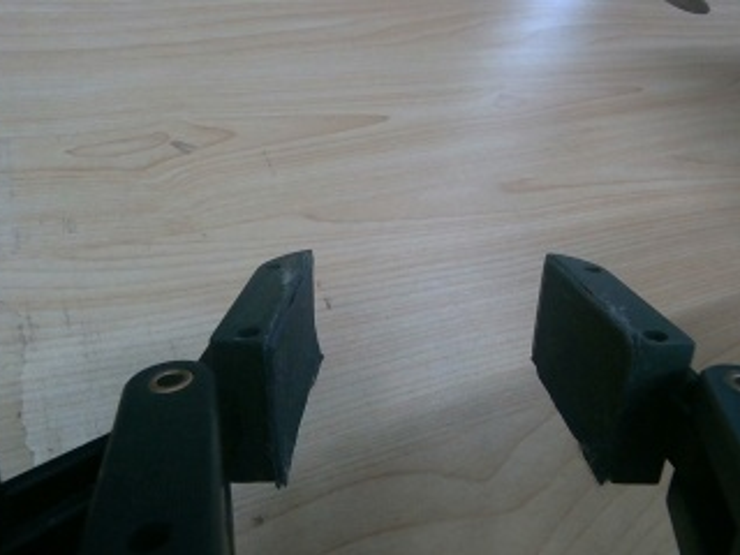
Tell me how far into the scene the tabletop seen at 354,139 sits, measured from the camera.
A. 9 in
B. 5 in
A.
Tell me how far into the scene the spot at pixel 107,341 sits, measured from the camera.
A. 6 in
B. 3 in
A.
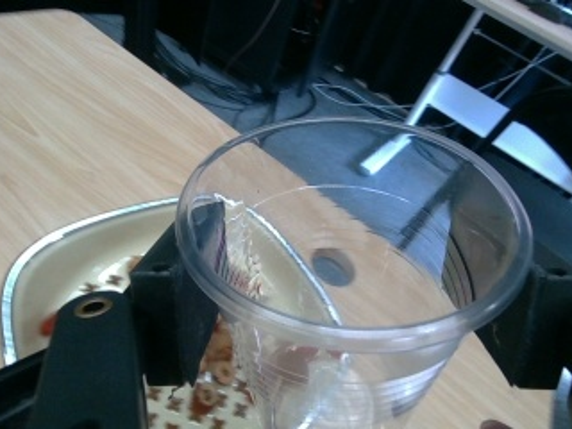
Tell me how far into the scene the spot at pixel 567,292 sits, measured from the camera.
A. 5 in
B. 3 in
B.
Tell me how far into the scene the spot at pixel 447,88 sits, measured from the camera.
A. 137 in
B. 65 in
B.
